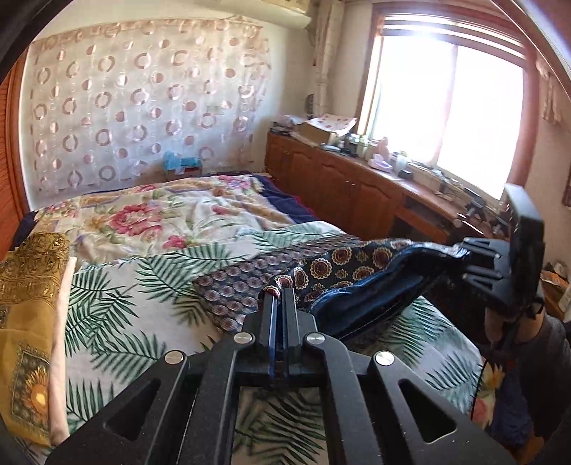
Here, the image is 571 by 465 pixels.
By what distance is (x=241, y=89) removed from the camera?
162.6cm

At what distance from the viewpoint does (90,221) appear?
0.702 m

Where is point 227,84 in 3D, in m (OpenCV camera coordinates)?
(-0.478, -1.255, 1.533)

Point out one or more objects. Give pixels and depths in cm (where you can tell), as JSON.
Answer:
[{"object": "palm-leaf bedspread", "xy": [141, 305], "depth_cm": 22.7}, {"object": "navy medallion-print cloth garment", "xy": [358, 276]}, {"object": "palm-leaf bedsheet", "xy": [116, 305], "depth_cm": 21.3}]

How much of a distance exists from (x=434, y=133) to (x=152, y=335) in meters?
1.891

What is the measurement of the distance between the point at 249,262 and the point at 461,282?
25.1 cm

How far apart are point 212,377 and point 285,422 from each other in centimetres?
16.6

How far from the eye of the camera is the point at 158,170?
1.597m

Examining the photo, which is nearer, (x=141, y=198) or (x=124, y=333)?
(x=124, y=333)

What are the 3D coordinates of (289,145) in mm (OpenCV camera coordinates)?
(34, -758, 1838)

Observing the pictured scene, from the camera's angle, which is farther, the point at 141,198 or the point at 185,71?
the point at 185,71

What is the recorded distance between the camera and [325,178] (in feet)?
5.222

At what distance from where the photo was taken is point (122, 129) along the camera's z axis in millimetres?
1236

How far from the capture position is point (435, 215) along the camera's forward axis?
1067 mm

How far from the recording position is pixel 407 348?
233mm

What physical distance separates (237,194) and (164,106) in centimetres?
107.6

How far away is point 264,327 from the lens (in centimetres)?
8.5

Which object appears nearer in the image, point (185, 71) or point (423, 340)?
point (423, 340)
